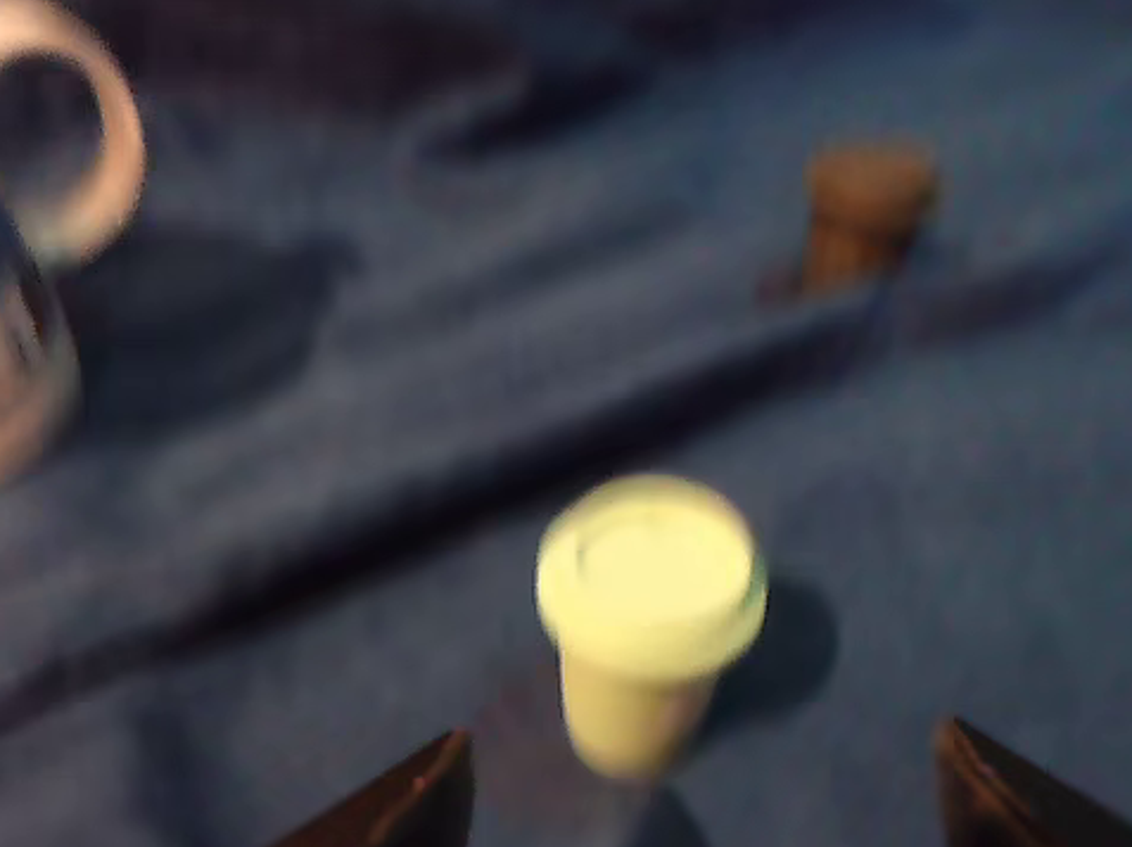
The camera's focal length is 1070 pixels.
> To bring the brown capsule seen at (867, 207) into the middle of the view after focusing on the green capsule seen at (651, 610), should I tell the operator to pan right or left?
Right.
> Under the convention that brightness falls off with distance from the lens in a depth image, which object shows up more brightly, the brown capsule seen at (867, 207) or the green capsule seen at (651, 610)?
The green capsule.
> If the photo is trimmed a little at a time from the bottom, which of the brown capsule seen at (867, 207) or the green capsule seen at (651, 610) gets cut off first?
The green capsule.
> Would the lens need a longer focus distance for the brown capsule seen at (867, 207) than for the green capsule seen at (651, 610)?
Yes.
